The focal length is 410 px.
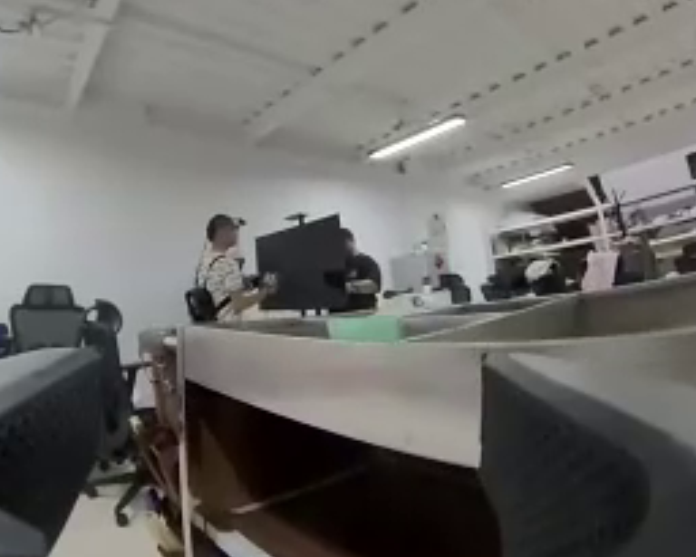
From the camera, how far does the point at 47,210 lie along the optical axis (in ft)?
8.98

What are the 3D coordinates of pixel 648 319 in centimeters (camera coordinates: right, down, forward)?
(39.4, 7.4, 51.3)

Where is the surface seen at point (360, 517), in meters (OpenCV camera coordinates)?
(0.026, 0.372, 0.641)

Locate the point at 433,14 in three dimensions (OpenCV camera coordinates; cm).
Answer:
(61.0, -163.8, 226.0)

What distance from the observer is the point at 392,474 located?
31.70 inches

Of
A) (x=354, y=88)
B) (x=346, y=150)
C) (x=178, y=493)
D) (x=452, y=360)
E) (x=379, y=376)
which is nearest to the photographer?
(x=452, y=360)

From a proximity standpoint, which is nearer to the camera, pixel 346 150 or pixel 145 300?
pixel 145 300

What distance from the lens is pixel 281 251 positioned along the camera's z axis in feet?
11.82

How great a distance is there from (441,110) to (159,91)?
9.709ft

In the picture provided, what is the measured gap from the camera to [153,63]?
2614 mm

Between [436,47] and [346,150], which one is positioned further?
[346,150]

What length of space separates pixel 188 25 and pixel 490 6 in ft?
7.07

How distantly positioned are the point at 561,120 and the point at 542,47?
165.7 centimetres

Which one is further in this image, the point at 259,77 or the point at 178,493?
the point at 259,77

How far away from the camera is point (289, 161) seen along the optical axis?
4385 mm

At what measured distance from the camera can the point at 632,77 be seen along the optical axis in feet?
12.11

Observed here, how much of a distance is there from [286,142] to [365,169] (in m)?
1.22

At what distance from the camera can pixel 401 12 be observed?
240.0 cm

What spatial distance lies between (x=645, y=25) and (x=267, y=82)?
11.057 feet

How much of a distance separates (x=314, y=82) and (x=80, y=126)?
6.899 ft

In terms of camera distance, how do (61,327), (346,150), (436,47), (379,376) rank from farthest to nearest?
(346,150) > (436,47) > (61,327) > (379,376)

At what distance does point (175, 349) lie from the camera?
67.2 cm

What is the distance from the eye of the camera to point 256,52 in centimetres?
268.1
